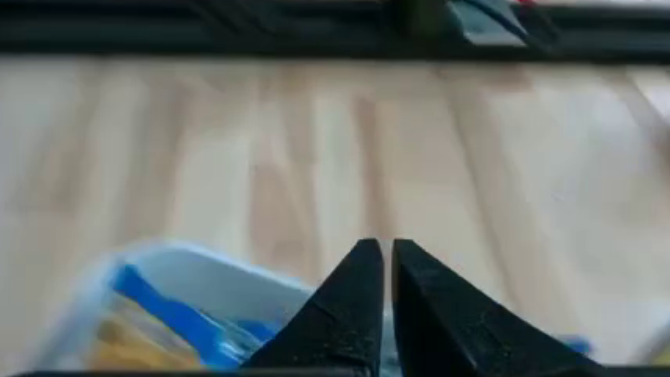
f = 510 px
[request] camera to pixel column 177, row 191 longer than camera to pixel column 119, row 75? Yes or no?
[reply] no
[request] What's the camera depth reading for pixel column 587, row 8 in millimeters?
[reply] 424 mm
[request] how much deeper in the frame is pixel column 354, row 53 than pixel column 238, row 165
[millimeters]
[reply] 76 mm
